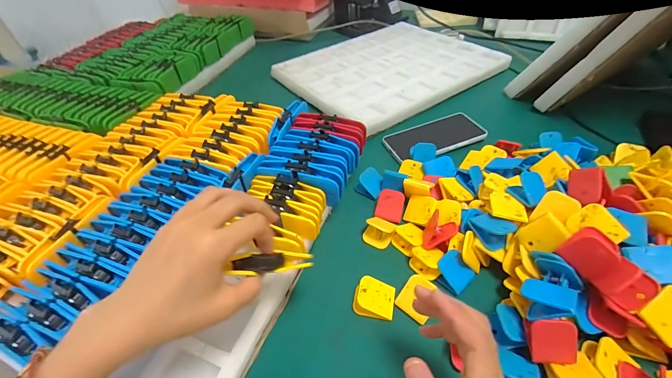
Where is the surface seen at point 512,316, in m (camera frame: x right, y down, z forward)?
(0.174, 0.125, 0.312)

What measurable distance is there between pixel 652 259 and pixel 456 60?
550 millimetres

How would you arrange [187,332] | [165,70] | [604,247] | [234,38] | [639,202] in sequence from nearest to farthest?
[187,332], [604,247], [639,202], [165,70], [234,38]

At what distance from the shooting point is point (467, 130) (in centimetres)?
56.2

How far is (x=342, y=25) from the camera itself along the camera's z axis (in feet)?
3.095

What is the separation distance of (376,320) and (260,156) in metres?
0.256

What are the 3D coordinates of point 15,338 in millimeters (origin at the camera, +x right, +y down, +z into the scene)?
(-274, 128, 270)

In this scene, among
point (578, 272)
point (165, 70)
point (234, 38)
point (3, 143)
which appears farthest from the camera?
point (234, 38)

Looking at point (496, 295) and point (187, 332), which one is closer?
point (187, 332)

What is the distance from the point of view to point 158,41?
30.95 inches

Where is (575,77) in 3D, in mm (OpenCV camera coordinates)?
(388, -181, 513)

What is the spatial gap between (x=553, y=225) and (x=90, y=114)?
0.705 m

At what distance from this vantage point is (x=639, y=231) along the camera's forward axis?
12.56 inches

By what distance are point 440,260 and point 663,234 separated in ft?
0.738

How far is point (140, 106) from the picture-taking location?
56.4cm

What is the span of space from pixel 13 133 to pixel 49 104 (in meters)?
0.100

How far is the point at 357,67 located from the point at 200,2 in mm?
613

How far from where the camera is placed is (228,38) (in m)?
0.822

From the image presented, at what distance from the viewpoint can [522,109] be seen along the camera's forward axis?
606 mm

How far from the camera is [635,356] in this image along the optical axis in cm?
29.8

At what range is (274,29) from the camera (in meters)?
0.930

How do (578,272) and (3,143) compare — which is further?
(3,143)

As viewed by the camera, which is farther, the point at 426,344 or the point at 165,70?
the point at 165,70
